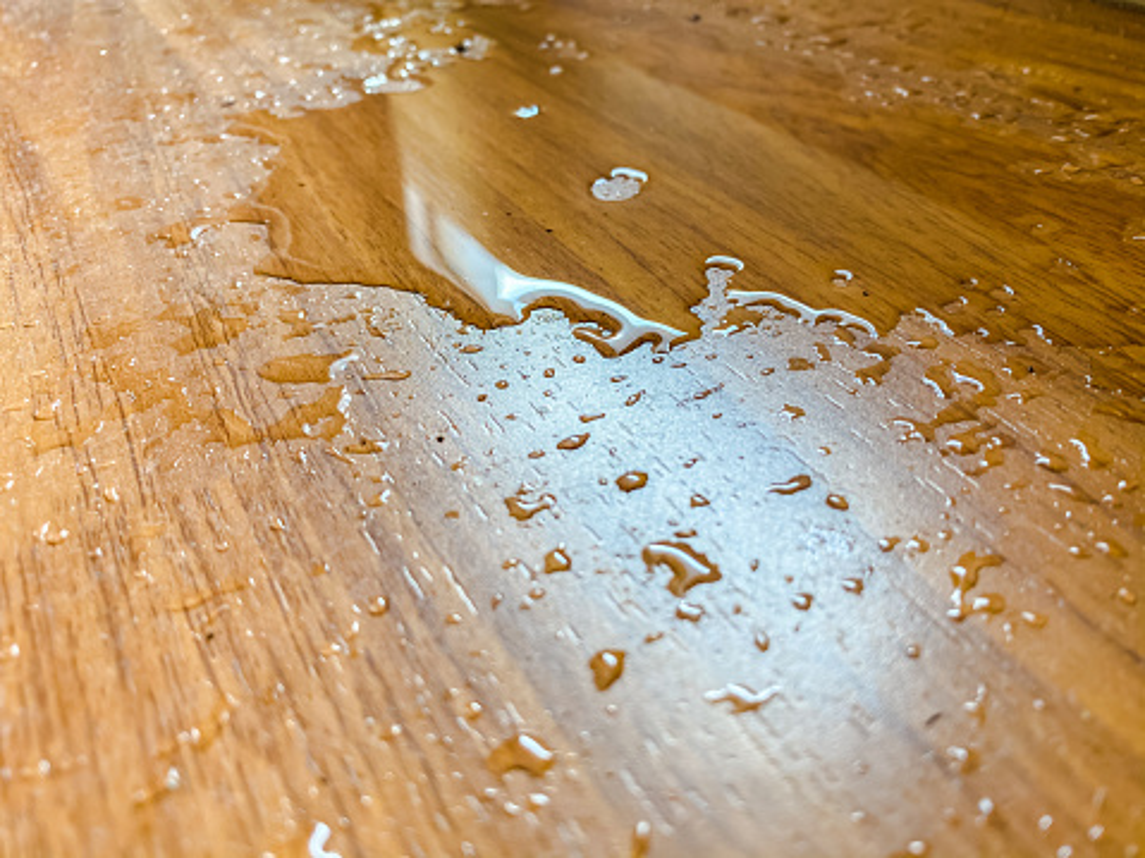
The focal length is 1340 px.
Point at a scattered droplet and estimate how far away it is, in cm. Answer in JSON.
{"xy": [682, 565], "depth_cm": 24.9}
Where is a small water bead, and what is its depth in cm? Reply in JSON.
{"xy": [742, 696], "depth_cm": 23.0}
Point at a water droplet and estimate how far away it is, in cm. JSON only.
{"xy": [302, 369], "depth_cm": 29.3}
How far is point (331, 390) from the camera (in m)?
0.288
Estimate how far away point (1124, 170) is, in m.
0.341
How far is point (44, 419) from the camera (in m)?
0.283
